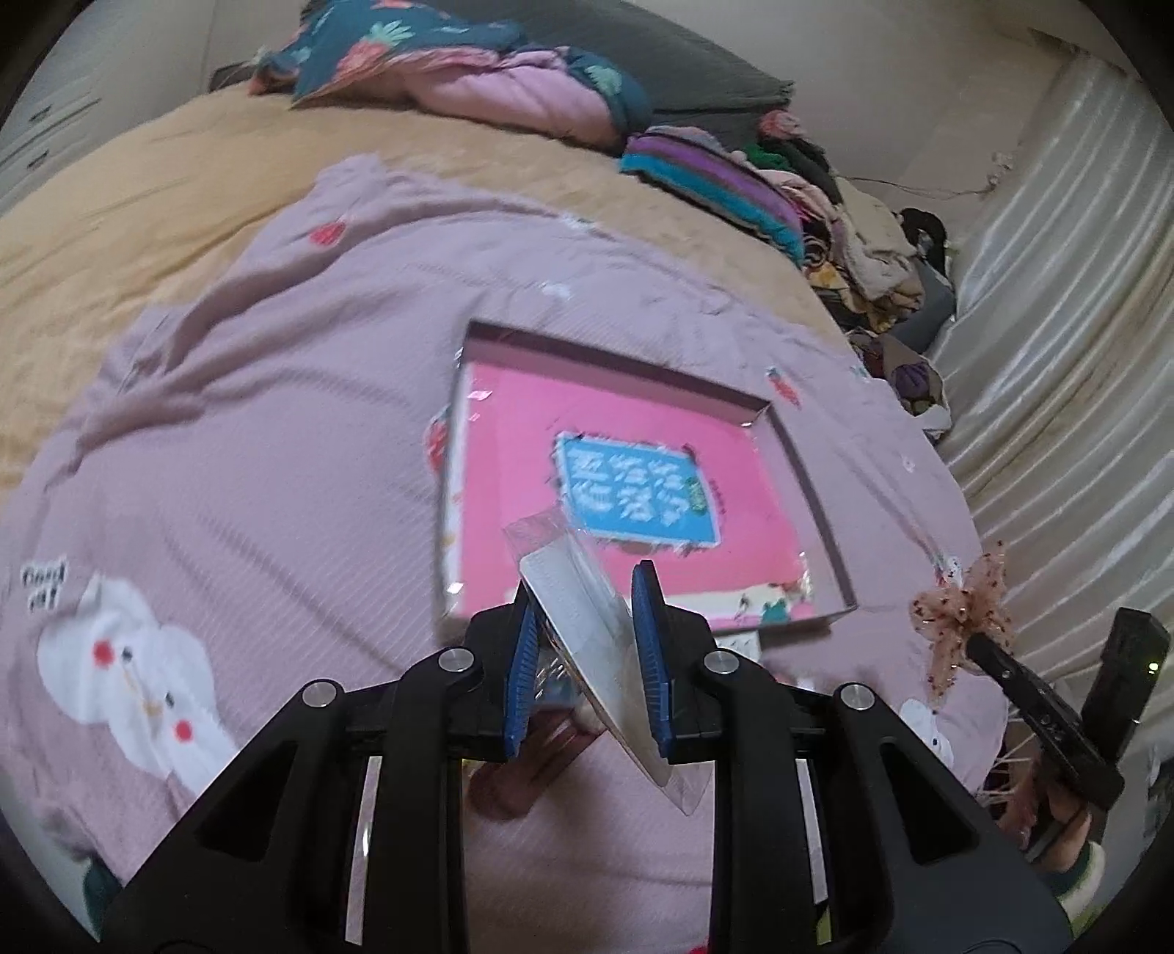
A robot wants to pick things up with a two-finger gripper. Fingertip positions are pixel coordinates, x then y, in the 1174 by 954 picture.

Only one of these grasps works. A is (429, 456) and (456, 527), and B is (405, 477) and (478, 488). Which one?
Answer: B

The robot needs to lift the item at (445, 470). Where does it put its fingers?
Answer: [[420, 475], [465, 481]]

